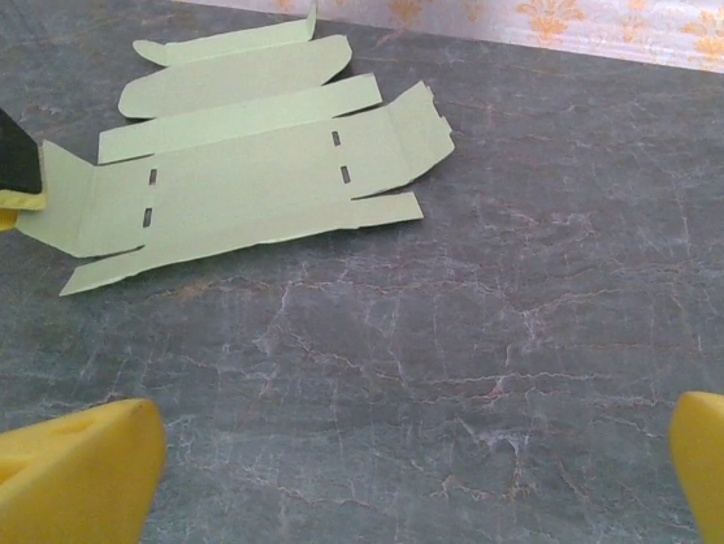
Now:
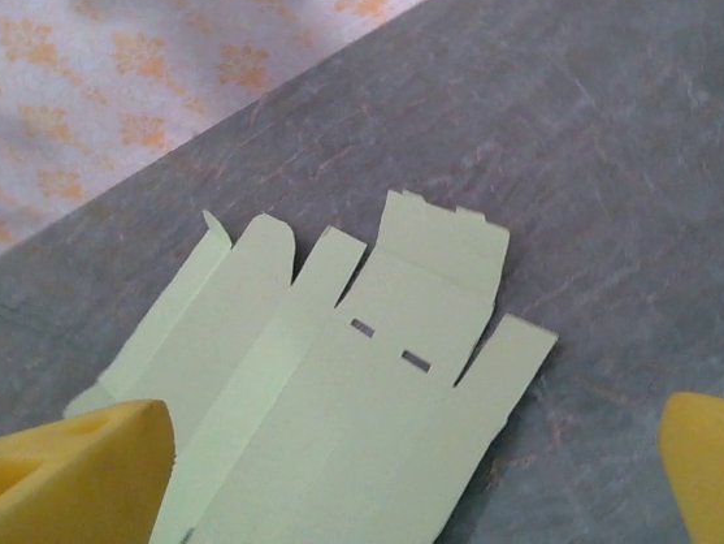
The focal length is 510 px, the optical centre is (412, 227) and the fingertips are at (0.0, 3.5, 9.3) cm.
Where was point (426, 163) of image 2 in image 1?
[520, 195]
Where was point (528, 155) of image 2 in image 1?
[611, 250]
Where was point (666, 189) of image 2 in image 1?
[709, 357]
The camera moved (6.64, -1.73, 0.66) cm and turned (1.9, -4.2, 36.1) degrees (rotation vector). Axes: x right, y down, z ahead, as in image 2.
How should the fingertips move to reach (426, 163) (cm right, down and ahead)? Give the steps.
Same point in image 1: (520, 195)
Lens distortion: small
Without the rotation = (520, 195) rotated by (-1.9, 4.2, -36.1) degrees = (522, 141)
Parallax in x = 522 - 426 = 96 px
Pixels from centre = 522 - 412 = 110 px
Depth = (focal length × move right - pixels from centre × move ahead) / parallax = (510 × 6.64 - 110 × 0.66) / 96 = (3386.4 - 72.6) / 96 = 3313.8 / 96 = 34.5 cm
Right of the camera = (x - centre x) × depth / focal length = (426 - 412) × 34.5 / 510 = 0.9 cm
Down from the camera = (y - centre y) × depth / focal length = (163 - 227) × 34.5 / 510 = -4.3 cm
From the fingertips = (right, down, depth) - fingertips = (0.9, -4.3, 34.5) - (0.0, 3.5, 9.3) = (0.9, -7.8, 25.2) cm
Would the fingertips close on that exact spot? no
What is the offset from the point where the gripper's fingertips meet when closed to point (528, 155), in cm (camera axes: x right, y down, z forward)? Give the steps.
Same point in image 1: (611, 250)
Lens distortion: small
Without the rotation = (611, 250) rotated by (-1.9, 4.2, -36.1) degrees = (632, 130)
Parallax in x = 632 - 528 = 104 px
Pixels from centre = 632 - 412 = 220 px
Depth = (focal length × move right - pixels from centre × move ahead) / parallax = (510 × 6.64 - 220 × 0.66) / 104 = (3386.4 - 145.2) / 104 = 3241.2 / 104 = 31.2 cm
Right of the camera = (x - centre x) × depth / focal length = (528 - 412) × 31.2 / 510 = 7.1 cm
Down from the camera = (y - centre y) × depth / focal length = (155 - 227) × 31.2 / 510 = -4.4 cm
From the fingertips = (right, down, depth) - fingertips = (7.1, -4.4, 31.2) - (0.0, 3.5, 9.3) = (7.1, -7.9, 21.9) cm
Would the fingertips close on that exact spot? no
